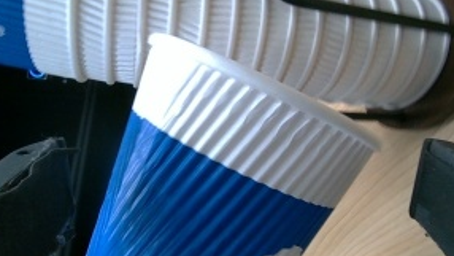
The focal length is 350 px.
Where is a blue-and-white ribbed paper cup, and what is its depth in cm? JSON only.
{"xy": [242, 159], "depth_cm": 7.9}
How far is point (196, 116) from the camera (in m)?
0.081
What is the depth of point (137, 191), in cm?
9.0
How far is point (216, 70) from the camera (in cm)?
7.7
